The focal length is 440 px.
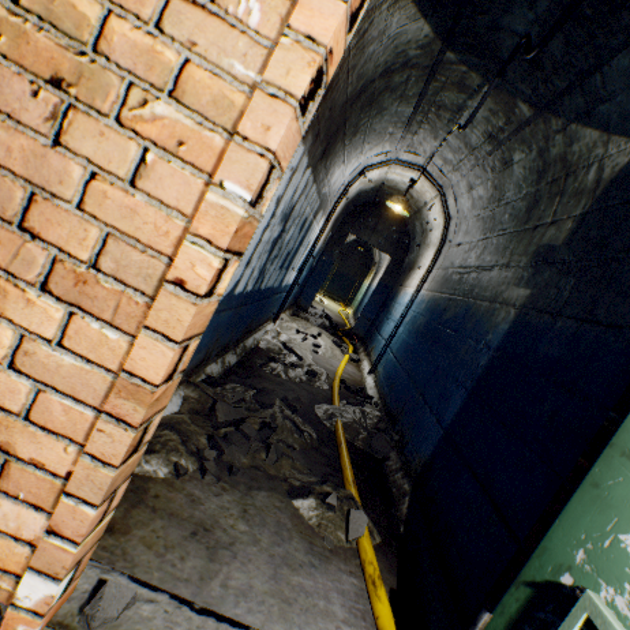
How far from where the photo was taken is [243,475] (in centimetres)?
235

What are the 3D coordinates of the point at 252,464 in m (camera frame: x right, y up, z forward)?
(-0.35, -0.87, 2.49)

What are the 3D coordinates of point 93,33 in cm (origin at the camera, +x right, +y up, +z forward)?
(-43, 55, 99)

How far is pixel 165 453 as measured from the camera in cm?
210

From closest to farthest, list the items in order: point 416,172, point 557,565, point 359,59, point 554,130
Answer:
point 557,565
point 359,59
point 554,130
point 416,172

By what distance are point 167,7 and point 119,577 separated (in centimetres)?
152

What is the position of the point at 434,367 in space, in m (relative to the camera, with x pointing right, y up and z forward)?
(1.11, -0.49, 3.87)

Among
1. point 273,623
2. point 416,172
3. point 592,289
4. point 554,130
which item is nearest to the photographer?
point 273,623

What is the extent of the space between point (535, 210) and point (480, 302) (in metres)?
0.82

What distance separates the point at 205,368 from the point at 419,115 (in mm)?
3343

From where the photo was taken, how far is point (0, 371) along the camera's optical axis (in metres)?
1.06

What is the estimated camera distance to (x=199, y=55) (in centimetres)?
98

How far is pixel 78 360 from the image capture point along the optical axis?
3.44ft

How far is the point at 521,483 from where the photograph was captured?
70.9 inches

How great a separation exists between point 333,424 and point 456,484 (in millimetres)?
1576

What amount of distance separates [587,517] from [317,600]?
46.5 inches

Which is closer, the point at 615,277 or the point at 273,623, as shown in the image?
the point at 273,623

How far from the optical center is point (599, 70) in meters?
2.53

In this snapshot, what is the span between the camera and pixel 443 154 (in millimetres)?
5395

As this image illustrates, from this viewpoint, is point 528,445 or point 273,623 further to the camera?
point 528,445

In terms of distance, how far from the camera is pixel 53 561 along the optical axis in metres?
1.06

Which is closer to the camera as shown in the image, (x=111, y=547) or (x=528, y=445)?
(x=111, y=547)

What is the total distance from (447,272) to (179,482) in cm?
425
